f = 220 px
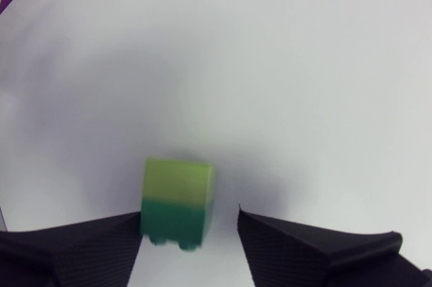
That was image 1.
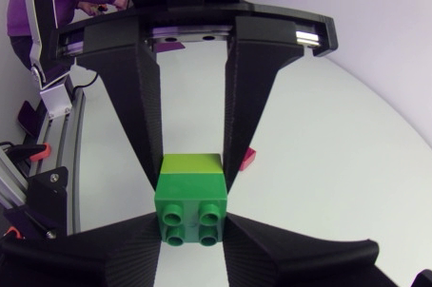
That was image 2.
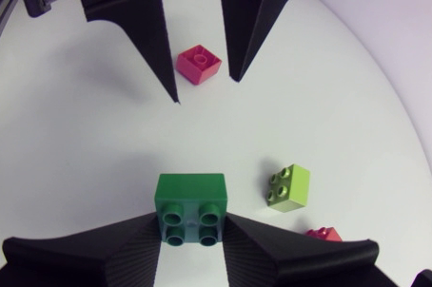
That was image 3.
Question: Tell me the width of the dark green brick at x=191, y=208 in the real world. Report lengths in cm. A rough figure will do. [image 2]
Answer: Something like 3 cm.

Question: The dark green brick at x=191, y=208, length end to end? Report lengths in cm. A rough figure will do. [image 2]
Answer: 5 cm.

